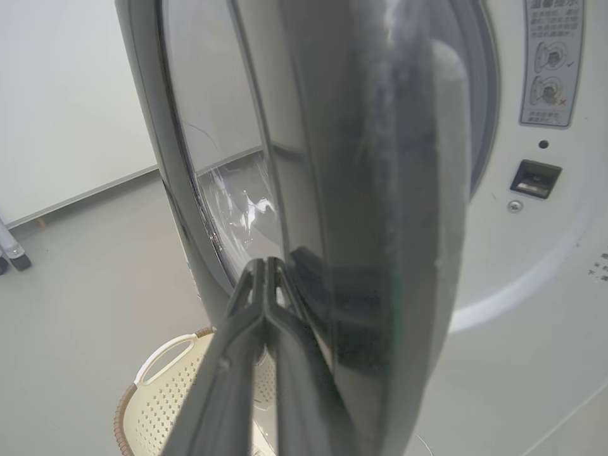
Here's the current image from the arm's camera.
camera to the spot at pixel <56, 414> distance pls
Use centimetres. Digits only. 51.7
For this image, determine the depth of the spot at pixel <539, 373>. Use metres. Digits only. 0.256
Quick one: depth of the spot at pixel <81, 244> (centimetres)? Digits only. 94.2
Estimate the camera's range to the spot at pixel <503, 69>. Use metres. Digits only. 0.197
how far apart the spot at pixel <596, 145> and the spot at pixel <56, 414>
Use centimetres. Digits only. 79.4
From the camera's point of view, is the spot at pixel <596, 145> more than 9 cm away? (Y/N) Y
